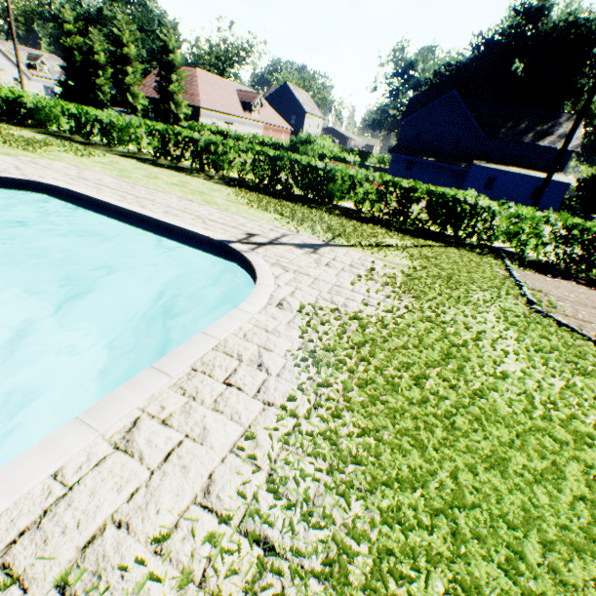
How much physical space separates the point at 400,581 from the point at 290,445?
1.23m

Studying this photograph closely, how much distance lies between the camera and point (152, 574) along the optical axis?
6.34 feet

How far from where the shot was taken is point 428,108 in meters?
40.7

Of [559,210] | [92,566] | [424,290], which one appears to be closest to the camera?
[92,566]

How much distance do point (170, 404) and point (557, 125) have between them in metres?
53.8

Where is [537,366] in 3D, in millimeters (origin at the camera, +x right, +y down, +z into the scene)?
(3793, 1075, 4938)

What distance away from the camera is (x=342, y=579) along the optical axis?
2084 millimetres

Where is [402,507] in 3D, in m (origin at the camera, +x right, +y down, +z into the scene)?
(0.86, 1.72, 2.59)

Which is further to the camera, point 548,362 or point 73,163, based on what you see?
point 73,163

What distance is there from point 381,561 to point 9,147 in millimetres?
18050

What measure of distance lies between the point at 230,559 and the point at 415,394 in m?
2.61

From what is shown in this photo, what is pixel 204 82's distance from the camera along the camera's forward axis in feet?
130

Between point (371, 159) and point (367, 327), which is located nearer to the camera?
point (367, 327)

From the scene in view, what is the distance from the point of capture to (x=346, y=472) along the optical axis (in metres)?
2.82

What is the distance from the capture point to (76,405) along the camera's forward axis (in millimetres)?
6150

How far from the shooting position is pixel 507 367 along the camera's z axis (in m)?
4.88

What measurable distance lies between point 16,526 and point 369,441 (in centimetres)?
275

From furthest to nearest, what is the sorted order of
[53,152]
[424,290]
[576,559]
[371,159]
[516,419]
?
[371,159], [53,152], [424,290], [516,419], [576,559]

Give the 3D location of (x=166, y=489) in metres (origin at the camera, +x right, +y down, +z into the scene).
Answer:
(-1.01, 1.47, 2.42)

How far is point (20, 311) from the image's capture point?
330 inches

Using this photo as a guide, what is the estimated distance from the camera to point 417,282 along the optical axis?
7.34 metres

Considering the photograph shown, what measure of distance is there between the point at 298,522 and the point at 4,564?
5.98ft

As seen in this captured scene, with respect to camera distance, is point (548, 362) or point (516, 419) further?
point (548, 362)
